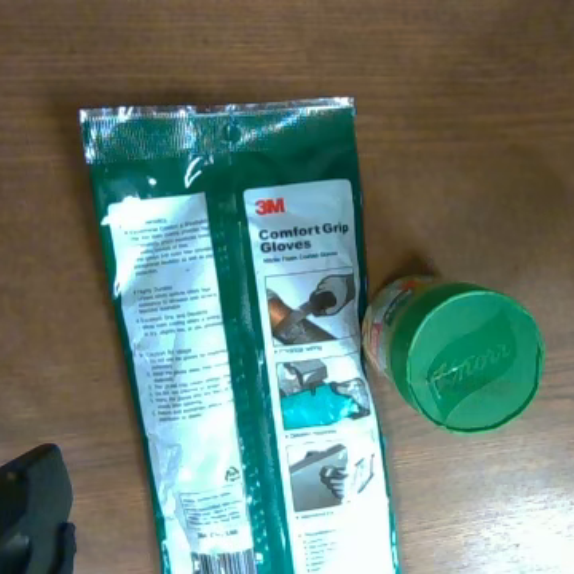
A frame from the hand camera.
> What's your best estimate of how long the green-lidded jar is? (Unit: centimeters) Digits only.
9.0
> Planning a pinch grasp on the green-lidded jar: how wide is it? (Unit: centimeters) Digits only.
6.1
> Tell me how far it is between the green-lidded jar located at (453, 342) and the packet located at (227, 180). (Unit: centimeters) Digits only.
14.2
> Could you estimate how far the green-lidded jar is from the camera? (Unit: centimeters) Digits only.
22.5
